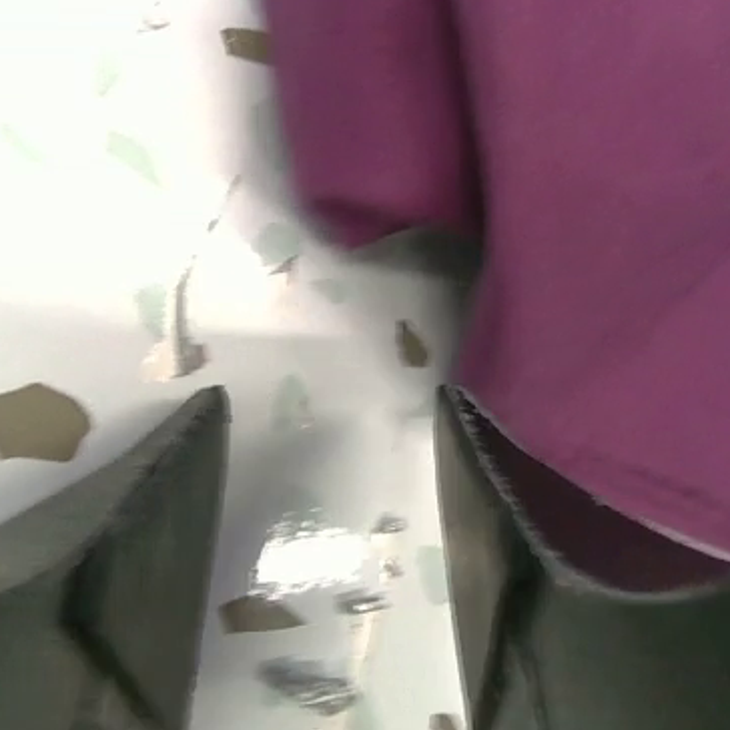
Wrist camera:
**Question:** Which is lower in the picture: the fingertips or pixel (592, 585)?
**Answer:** Pixel (592, 585).

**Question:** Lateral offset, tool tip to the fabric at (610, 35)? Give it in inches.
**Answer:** 2.1 inches right.

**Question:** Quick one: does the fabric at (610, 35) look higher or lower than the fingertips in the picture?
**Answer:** Higher.

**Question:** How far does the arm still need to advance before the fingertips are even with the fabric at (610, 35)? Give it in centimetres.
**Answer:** About 5.1 centimetres.

